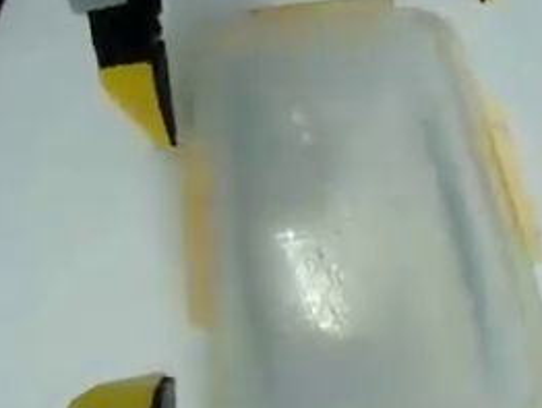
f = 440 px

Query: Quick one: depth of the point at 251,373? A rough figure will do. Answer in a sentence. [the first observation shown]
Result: The point at 251,373 is at a depth of 187 millimeters.
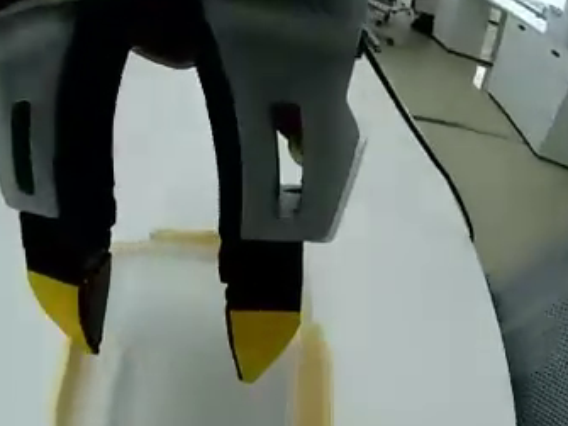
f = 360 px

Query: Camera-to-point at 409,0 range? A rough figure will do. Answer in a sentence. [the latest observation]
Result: The estimated depth of the point at 409,0 from the camera is 3034 millimeters.
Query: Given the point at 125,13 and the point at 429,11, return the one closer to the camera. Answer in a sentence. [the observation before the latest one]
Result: Looking at the point at 125,13 and the point at 429,11, what sits nearer the lens is the point at 125,13.
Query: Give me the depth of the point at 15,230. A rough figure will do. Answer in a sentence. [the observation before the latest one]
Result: The camera is separated from the point at 15,230 by 239 millimeters.
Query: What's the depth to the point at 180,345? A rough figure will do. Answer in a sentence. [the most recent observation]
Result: Relative to the camera, the point at 180,345 sits at a depth of 217 millimeters.
